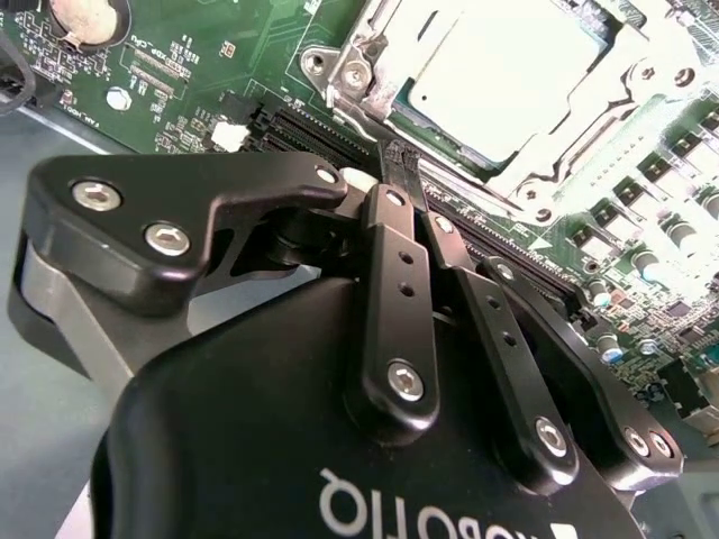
What's the camera's distance to the spot at 630,100 in inches? Just the number.

5.2

Can you tell if the spot at 370,297 is closer to the camera than the spot at 491,133? (Y/N)

Y

What's the distance from my viewpoint to the spot at 237,119 in inches? Just the number.

5.3

Between the spot at 630,100 and the spot at 554,56, how far is it in inches? Just the number.

1.1

So how far is the spot at 289,259 from the spot at 261,89 in inches? Just the number.

2.5

How far from the camera would you say the spot at 289,259 is in inches? Just the number.

4.7

Distance from camera: which is greater, the spot at 261,89 or the spot at 554,56?

spot at 261,89

